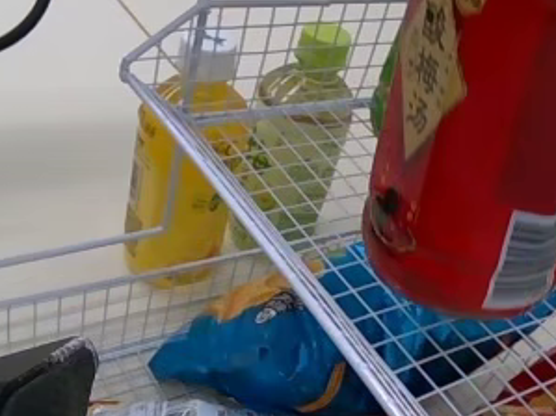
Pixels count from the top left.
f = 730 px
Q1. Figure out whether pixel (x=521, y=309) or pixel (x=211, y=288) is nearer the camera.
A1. pixel (x=521, y=309)

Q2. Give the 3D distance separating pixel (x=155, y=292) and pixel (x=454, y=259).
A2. around 26.8 centimeters

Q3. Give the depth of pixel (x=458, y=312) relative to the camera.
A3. around 20.6 centimeters

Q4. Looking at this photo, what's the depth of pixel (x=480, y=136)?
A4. around 17.8 centimeters

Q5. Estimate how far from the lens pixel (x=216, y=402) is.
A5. around 36.3 centimeters

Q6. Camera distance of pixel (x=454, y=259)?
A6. around 19.7 centimeters

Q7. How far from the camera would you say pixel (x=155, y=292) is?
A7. around 43.3 centimeters

